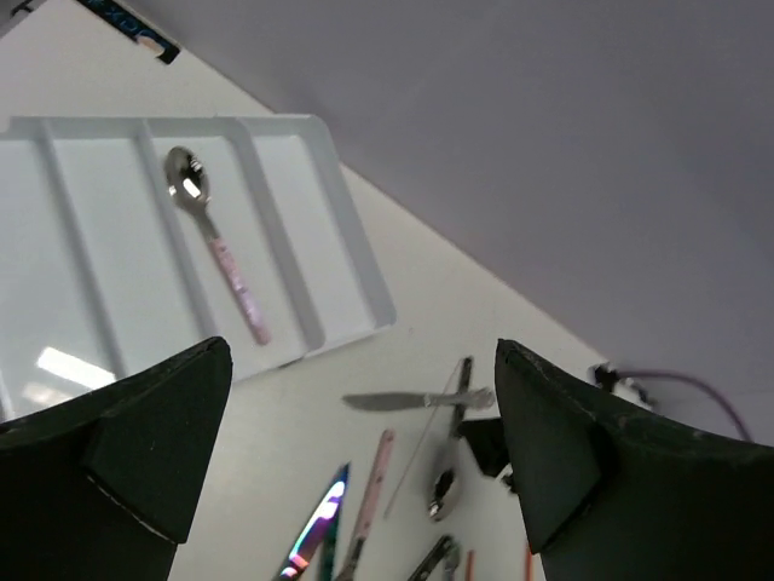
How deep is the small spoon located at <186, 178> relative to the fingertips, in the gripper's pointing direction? 11.7 in
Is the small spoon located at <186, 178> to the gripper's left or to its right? left
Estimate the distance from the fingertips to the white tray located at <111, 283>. 13.7 in
